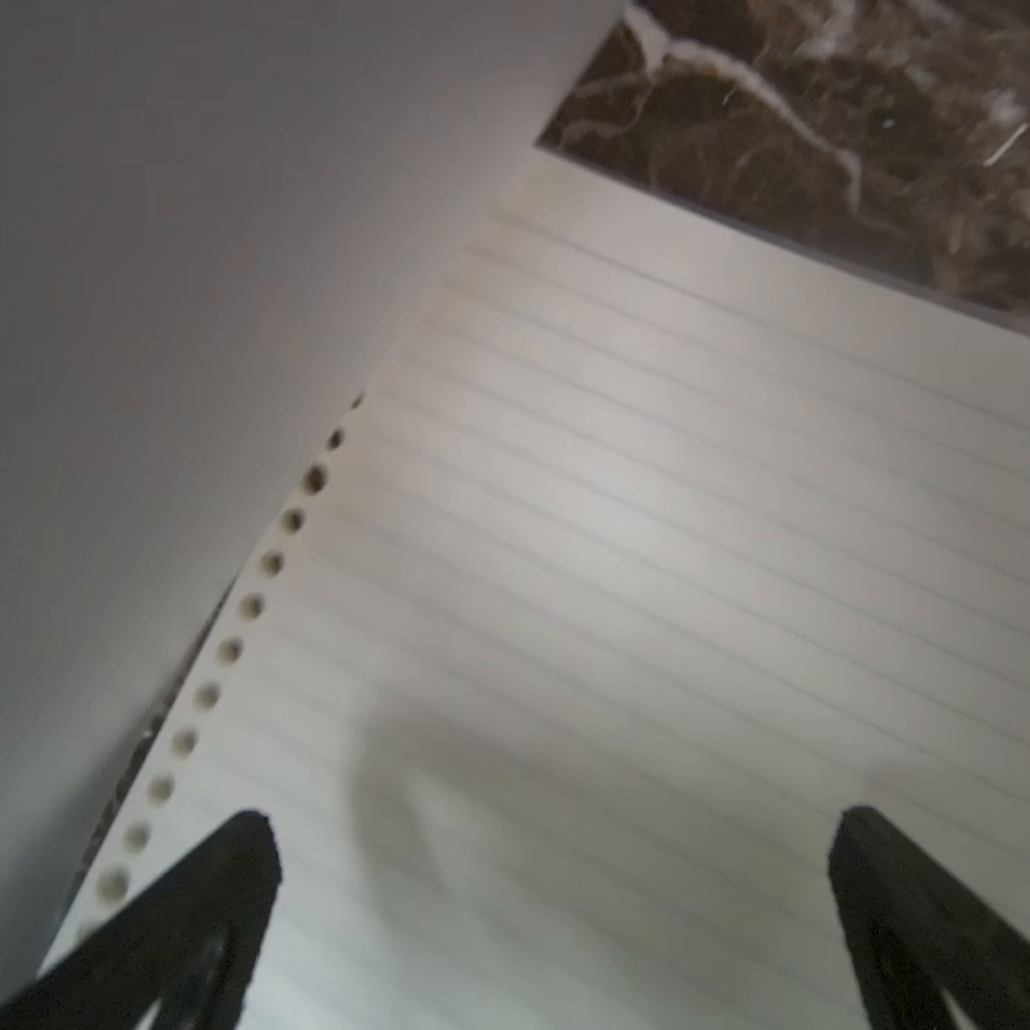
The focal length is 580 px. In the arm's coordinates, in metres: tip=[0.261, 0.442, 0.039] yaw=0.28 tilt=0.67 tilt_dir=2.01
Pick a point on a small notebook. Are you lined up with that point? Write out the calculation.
Small notebook: pixel (725, 548)
Spot straight below the gripper: (569, 801)
Offset right in the image ≈ 0.032 m
Offset up in the image ≈ 0.048 m
Image right, in the arm's axes = (cos(yaw), sin(yaw)) = (cos(0.28), sin(0.28)) = (0.961, 0.276)
Image up, in the arm's axes = (-sin(yaw), cos(yaw)) = (-0.276, 0.961)
Move = offset right × image right + offset up × image up = 0.032 × (0.961, 0.276) + 0.048 × (-0.276, 0.961) = (0.018, 0.055) m
Target = tip + move = (0.261, 0.442) + (0.018, 0.055) = (0.279, 0.497) m
Length of the move = √(0.018² + 0.055²) = 0.058 m
Lined up (within 0.02 m)? 0.058 ≥ 0.02, so no
